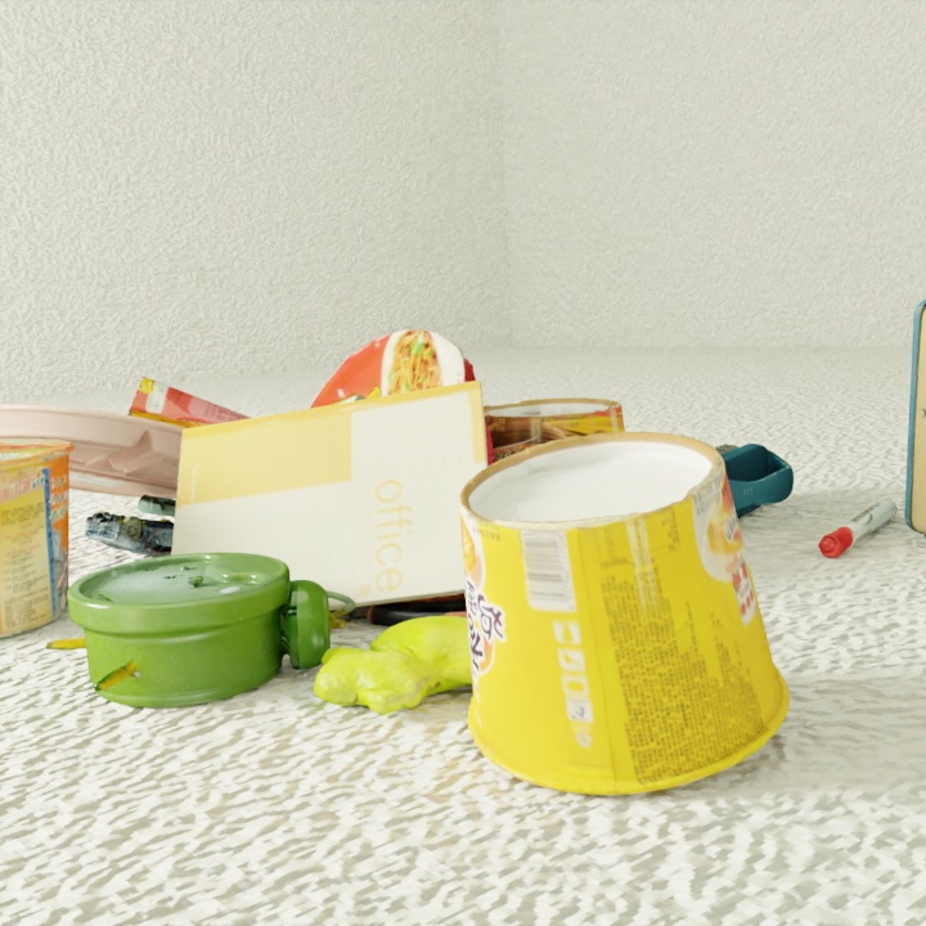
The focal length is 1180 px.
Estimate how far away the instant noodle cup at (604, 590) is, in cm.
49.8
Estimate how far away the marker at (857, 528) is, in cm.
85.3
